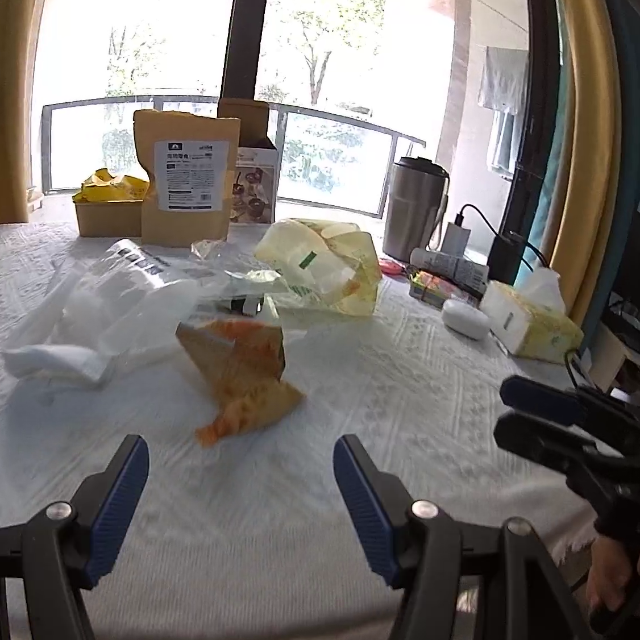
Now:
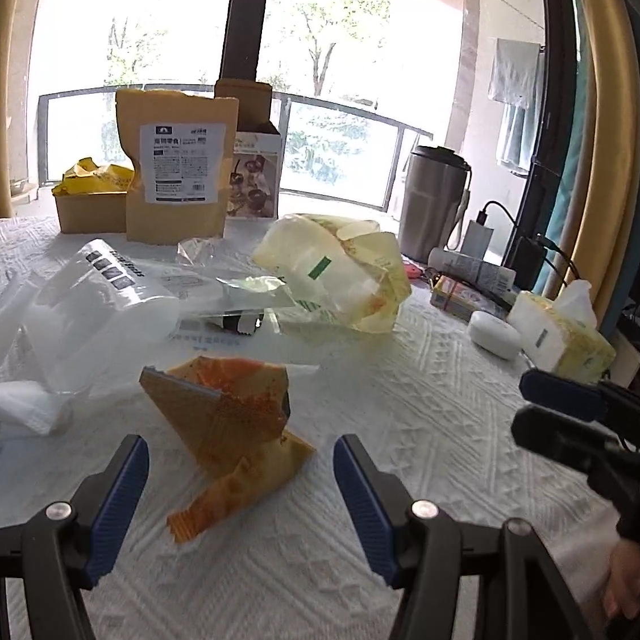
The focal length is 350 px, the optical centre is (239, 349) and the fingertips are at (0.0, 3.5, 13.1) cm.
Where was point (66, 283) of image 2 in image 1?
[102, 272]
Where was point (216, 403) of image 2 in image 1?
[231, 350]
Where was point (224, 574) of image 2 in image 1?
[238, 480]
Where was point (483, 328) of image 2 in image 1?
[455, 313]
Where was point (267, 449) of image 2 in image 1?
[269, 384]
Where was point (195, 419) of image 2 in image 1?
[215, 362]
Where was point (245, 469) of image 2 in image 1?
[252, 396]
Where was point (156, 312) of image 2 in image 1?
[180, 293]
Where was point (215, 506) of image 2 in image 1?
[231, 421]
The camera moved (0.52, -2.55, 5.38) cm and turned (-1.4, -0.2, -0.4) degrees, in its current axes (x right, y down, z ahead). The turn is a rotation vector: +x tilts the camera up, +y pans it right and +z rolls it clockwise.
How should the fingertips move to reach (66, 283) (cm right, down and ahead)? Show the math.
Match in image 1: (102, 272)
Lens distortion: too large to triangulate
Depth by eye ≈ 20.1 cm
Right of the camera ≈ -11.0 cm
Down from the camera ≈ -4.2 cm
From the fingertips = (right, down, depth) − fingertips = (-11.0, -4.2, 20.1) − (0.0, 3.5, 13.1) = (-11.0, -7.7, 7.0) cm
If I closed now, would that point be between the fingertips? no
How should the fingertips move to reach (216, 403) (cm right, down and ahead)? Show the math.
Match in image 1: (231, 350)
Lens distortion: small
Corrected for the turn = (231, 350) rotated by (1.4, 0.2, 0.4) degrees = (232, 341)
Shift in y = 341 − 403 = -62 px
Pixels from centre = 341 − 349 = -8 px
Depth = (focal length × move down − pixels from centre × move ahead) / shift = (350 × (-2.55) − (-8) × 5.38) / (-62) = (-892.5 − (-43.04)) / (-62) = -849.46 / (-62) = 13.7 cm
Right of the camera = (x − centre x) × depth / focal length = (216 − 239) × 13.7 / 350 = -0.9 cm
Down from the camera = (y − centre y) × depth / focal length = (403 − 349) × 13.7 / 350 = 2.1 cm
From the fingertips = (right, down, depth) − fingertips = (-0.9, 2.1, 13.7) − (0.0, 3.5, 13.1) = (-0.9, -1.4, 0.6) cm
If I closed now, would that point be between the fingertips? maybe
